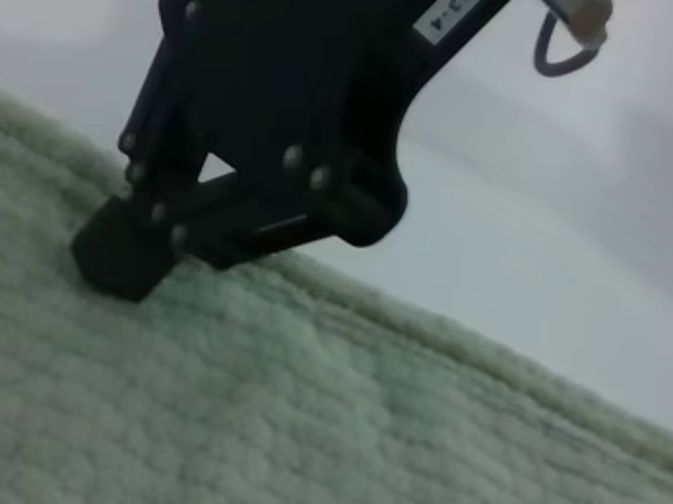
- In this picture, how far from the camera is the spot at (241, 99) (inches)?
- The depth is 10.4 inches.
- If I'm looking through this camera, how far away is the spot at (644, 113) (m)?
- 0.505 meters, roughly.
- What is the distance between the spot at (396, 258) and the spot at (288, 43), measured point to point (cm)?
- Somewhere around 11.6 centimeters.
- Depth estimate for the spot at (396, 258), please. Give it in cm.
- About 36.3 centimeters.
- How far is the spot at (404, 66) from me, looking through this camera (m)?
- Depth: 0.259 meters.
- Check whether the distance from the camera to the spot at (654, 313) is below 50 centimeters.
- Yes.
